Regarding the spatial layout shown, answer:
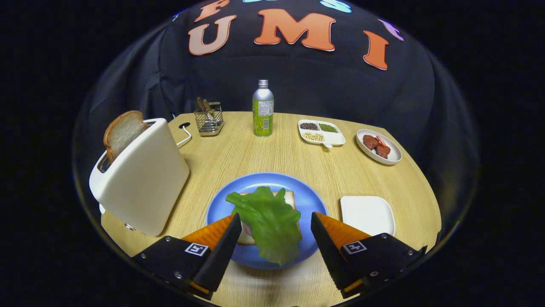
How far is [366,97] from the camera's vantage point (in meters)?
0.545

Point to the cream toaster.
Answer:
[142, 178]

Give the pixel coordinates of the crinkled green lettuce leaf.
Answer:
[265,221]

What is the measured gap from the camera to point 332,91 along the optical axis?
22.49 inches

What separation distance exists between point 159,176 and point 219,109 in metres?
0.374

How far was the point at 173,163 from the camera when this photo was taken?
214 millimetres

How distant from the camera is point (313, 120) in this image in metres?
0.541

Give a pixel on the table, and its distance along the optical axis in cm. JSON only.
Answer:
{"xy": [273, 157], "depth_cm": 36.3}

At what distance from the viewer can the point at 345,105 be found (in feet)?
2.004

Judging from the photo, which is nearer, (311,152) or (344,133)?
(311,152)

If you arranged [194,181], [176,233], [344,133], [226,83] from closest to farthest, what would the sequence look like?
1. [176,233]
2. [194,181]
3. [344,133]
4. [226,83]

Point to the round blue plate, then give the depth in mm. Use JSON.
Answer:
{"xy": [306, 193], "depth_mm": 255}

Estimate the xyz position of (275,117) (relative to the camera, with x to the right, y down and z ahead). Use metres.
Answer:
(-0.003, -0.217, 0.599)

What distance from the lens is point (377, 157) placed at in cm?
35.7

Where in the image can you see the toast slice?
(123,131)

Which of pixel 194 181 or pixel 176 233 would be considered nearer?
pixel 176 233

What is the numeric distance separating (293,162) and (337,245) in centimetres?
28.8

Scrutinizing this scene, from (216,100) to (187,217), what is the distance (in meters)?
0.719

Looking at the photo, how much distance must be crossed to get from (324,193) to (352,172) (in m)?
0.125

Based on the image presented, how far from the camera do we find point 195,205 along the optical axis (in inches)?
8.86

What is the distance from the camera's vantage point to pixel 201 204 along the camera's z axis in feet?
0.751

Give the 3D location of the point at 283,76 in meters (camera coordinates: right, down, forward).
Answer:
(0.035, -0.447, 0.550)
